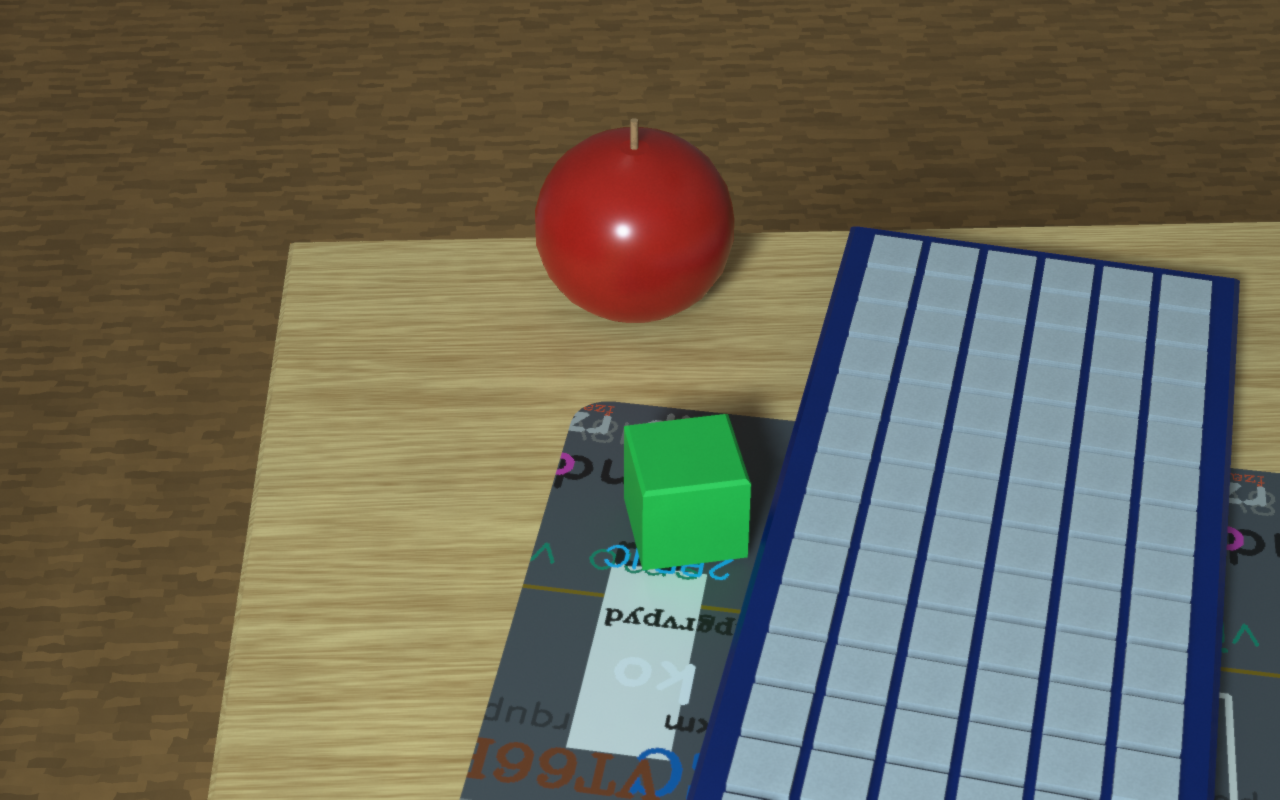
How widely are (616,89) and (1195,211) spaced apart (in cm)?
63.7

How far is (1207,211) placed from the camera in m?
2.22

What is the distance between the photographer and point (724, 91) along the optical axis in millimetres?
2394

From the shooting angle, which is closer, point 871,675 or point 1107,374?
point 871,675

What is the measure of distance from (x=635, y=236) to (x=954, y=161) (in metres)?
1.65

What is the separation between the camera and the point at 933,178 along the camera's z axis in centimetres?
226.3

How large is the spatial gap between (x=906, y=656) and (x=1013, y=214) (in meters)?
1.68

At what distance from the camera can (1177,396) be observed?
665mm

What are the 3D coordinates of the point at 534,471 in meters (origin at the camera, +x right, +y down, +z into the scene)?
(-0.032, 0.022, 0.665)

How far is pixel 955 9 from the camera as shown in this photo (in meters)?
2.53

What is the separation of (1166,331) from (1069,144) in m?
1.67

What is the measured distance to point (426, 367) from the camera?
70.4 centimetres

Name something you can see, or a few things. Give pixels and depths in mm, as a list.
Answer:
- cube (686, 491): 612 mm

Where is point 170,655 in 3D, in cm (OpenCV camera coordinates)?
(-37.7, 20.5, 174.3)

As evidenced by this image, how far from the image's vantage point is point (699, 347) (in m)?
0.71

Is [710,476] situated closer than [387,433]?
Yes

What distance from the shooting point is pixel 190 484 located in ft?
6.23

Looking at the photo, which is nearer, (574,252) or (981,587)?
(981,587)
